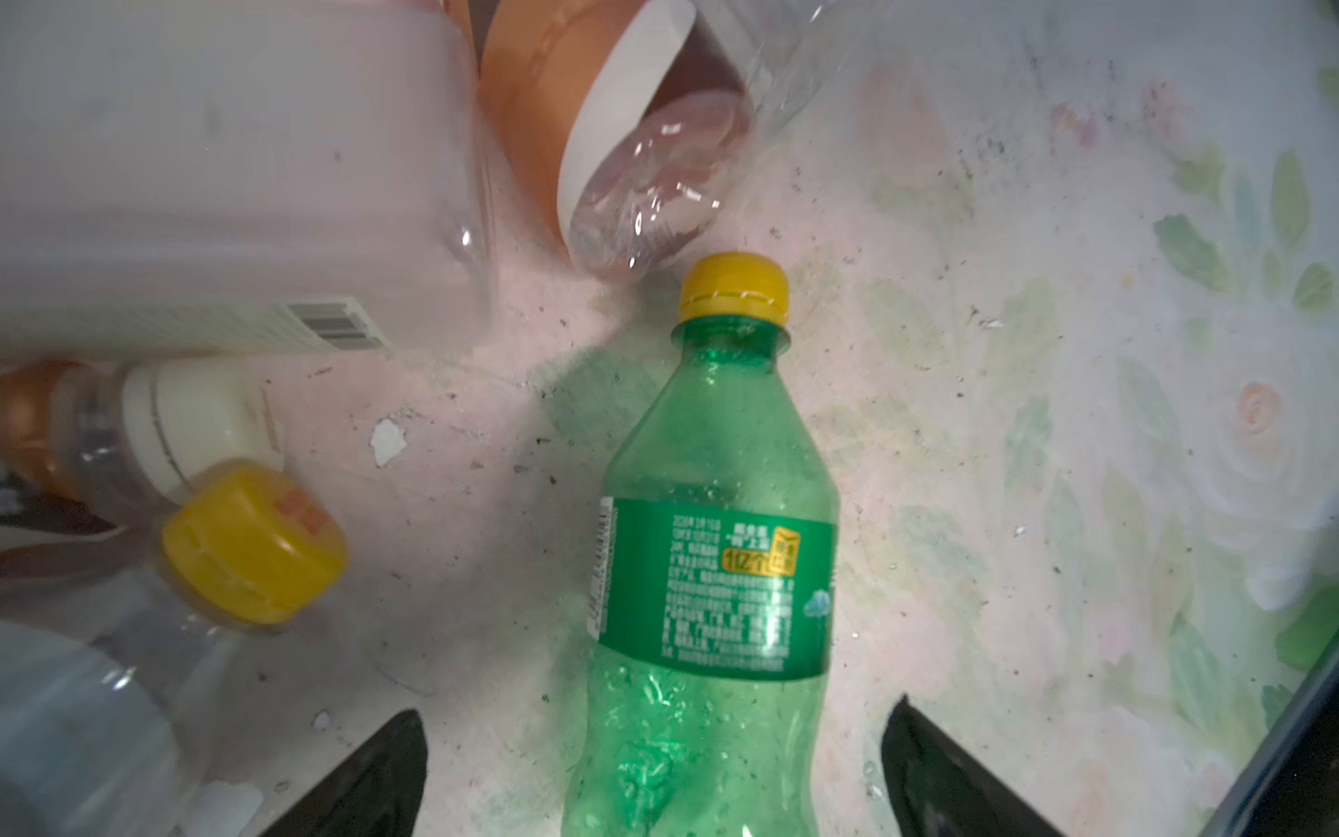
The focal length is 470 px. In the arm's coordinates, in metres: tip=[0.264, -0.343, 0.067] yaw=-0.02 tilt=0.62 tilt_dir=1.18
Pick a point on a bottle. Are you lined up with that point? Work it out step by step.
Bottle: at (708, 626)
Going straight down, the gripper lands at: (645, 725)
Gap right in the image: about 0.012 m
Gap up in the image: about 0.019 m
Image right, in the arm's axes = (cos(yaw), sin(yaw)) = (cos(-0.02), sin(-0.02)) = (1.000, -0.020)
Image up, in the arm's axes = (-sin(yaw), cos(yaw)) = (0.020, 1.000)
Move = gap right * image right + gap up * image up = 0.012 * (1.000, -0.020) + 0.019 * (0.020, 1.000) = (0.012, 0.019) m
Target = tip + move = (0.264, -0.343) + (0.012, 0.019) = (0.276, -0.324) m
Length of the move = sqrt(0.012^2 + 0.019^2) = 0.022 m
Lined up (within 0.02 m)? 0.022 >= 0.02, so no
